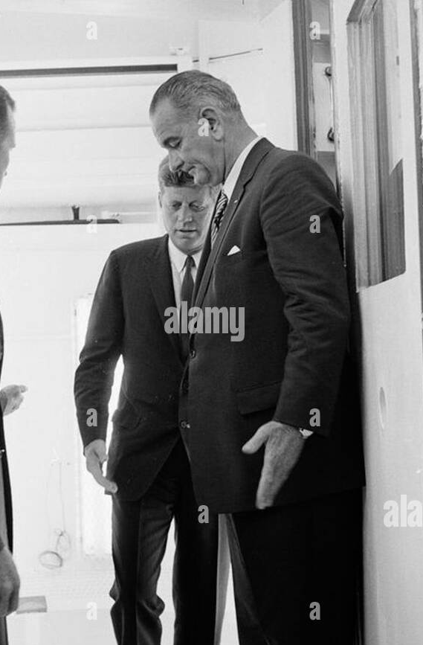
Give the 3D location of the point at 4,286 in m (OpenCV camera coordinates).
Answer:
(-0.73, -0.13, 3.03)

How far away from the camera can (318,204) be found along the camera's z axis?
1.54 m

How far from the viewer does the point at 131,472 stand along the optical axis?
2.17 m

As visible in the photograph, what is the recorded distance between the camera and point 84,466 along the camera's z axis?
3.06m

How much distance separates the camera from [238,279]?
1594 mm

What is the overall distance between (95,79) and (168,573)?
69.3 inches

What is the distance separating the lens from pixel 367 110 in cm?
173

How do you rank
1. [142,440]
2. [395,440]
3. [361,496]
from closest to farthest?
[395,440] → [361,496] → [142,440]

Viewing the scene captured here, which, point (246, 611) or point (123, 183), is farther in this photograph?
point (123, 183)

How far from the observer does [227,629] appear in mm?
3003

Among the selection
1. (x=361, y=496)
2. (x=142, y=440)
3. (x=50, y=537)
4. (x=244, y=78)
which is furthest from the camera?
(x=50, y=537)

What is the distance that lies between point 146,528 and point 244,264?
90 centimetres

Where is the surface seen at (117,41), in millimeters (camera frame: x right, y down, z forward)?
(-303, -899, 2787)

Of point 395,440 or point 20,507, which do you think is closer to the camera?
point 395,440

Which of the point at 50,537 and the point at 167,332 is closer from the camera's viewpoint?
the point at 167,332

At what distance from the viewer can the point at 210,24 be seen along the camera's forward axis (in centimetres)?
267

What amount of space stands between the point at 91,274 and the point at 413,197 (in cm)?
201

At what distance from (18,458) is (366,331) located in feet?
6.08

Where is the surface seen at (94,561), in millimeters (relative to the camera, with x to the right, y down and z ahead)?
(-421, 855, 3043)

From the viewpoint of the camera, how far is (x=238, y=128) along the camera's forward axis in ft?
5.92

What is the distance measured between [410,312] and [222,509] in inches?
21.9

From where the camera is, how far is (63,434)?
3.09m

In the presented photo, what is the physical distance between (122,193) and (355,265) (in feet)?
4.95
